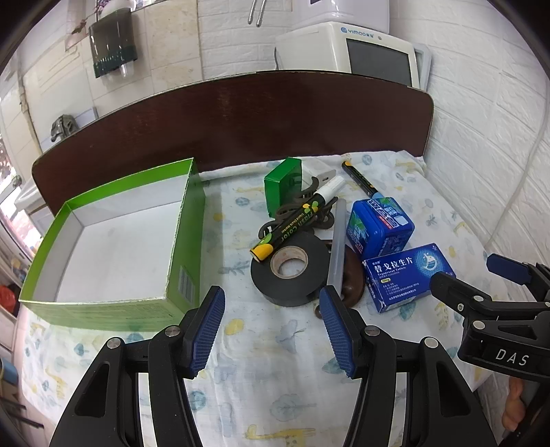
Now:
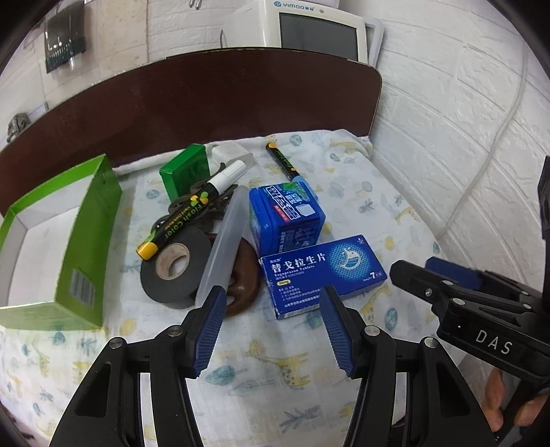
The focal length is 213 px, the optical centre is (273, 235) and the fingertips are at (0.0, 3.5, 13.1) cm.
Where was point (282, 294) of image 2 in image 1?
[386, 290]
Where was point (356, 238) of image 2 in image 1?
[431, 245]
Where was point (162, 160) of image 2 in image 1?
[248, 170]
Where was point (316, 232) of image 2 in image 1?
[406, 240]
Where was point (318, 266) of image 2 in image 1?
[408, 267]
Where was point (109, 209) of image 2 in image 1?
[199, 213]
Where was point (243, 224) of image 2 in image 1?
[344, 232]
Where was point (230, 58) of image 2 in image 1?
[313, 80]
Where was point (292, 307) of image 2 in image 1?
[394, 300]
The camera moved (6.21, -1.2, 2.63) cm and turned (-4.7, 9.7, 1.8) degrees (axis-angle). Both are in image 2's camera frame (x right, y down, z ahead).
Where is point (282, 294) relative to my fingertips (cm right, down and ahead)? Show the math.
Same point in image 1: (386, 290)
Lens distortion: too large to triangulate
Estimated depth ≈ 14.8 cm
Right of the camera = (x - centre x) · depth / focal length = (282 - 273) · 14.8 / 213 = 0.6 cm
Down from the camera = (y - centre y) · depth / focal length = (294 - 235) · 14.8 / 213 = 4.1 cm
From the fingertips = (right, down, depth) - fingertips = (0.6, 4.1, 14.8) - (0.0, 3.5, 13.1) = (0.6, 0.6, 1.7) cm
Between the fingers? maybe
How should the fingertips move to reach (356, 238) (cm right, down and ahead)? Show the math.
Same point in image 1: (431, 245)
Lens distortion: too large to triangulate
Estimated depth ≈ 18.3 cm
Right of the camera ≈ 7.6 cm
Down from the camera ≈ 0.2 cm
From the fingertips = (right, down, depth) - fingertips = (7.6, 0.2, 18.3) - (0.0, 3.5, 13.1) = (7.6, -3.3, 5.2) cm
Between the fingers? no
